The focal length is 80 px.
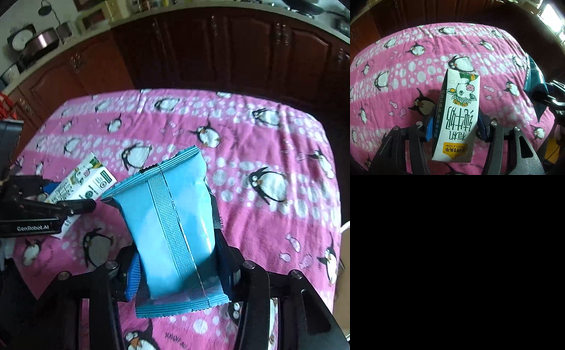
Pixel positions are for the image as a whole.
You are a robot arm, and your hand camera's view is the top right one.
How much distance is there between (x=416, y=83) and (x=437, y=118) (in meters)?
0.089

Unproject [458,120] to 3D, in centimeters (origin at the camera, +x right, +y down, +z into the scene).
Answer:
(0.3, 3.6, 8.6)

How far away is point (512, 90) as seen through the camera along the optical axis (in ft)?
0.527

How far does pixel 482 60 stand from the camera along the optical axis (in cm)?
18.0

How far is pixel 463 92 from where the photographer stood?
0.098m

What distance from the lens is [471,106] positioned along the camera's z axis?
9.4cm

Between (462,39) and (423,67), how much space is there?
0.131m

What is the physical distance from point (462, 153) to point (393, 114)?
134 mm

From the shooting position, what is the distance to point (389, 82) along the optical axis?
0.135 m

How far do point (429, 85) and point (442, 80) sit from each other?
0.025 meters

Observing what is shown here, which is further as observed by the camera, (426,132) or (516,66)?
(516,66)

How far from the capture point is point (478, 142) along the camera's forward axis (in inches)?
4.51

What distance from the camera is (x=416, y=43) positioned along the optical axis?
176mm

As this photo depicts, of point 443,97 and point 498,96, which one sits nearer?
point 443,97

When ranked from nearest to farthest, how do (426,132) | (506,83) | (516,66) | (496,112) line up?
(426,132) → (496,112) → (506,83) → (516,66)

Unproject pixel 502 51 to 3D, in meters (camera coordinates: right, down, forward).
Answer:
(0.140, -0.112, 0.205)

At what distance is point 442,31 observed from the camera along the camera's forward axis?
202mm

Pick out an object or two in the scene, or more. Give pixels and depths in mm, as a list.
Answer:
- pink penguin cloth (403, 60): 156 mm
